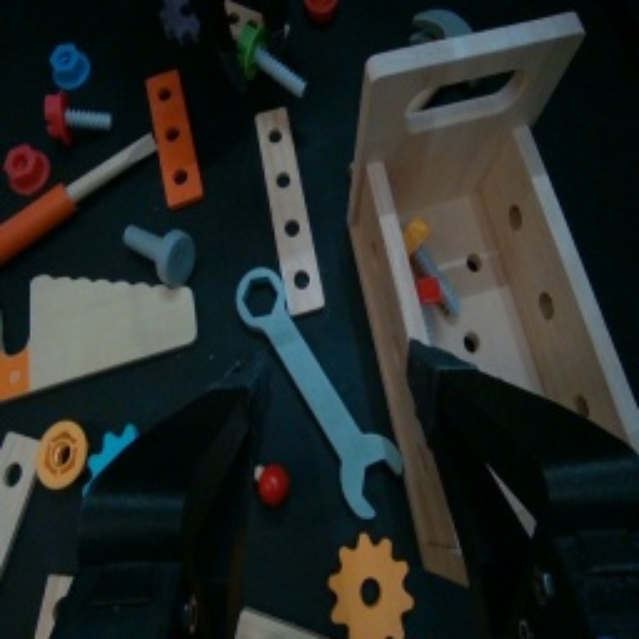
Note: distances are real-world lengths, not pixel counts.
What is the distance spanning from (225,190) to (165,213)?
45 mm

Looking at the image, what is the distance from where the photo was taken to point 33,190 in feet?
0.938

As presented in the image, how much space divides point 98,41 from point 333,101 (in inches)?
8.05

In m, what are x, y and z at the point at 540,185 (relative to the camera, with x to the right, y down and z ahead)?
(0.124, -0.056, 0.221)

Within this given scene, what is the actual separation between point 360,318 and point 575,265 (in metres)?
0.125

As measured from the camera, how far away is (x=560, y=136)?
311mm

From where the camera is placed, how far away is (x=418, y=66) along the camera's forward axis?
178 millimetres

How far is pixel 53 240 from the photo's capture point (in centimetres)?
27.7

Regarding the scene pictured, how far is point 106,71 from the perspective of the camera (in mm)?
320

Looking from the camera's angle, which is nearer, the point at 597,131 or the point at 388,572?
the point at 388,572

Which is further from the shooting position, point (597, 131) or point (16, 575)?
point (597, 131)

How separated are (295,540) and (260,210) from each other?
0.169 meters

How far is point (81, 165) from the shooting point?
298 mm

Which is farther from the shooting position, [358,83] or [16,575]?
[358,83]

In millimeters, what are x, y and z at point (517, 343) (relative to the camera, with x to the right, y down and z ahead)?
(130, 13, 259)

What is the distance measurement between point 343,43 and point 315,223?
0.136 metres

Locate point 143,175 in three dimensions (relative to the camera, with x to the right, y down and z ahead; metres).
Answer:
(-0.134, -0.080, 0.293)

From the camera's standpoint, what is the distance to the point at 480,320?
26.3cm

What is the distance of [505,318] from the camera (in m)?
0.264

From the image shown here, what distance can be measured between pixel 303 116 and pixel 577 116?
0.225 meters

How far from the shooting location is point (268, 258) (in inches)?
10.82
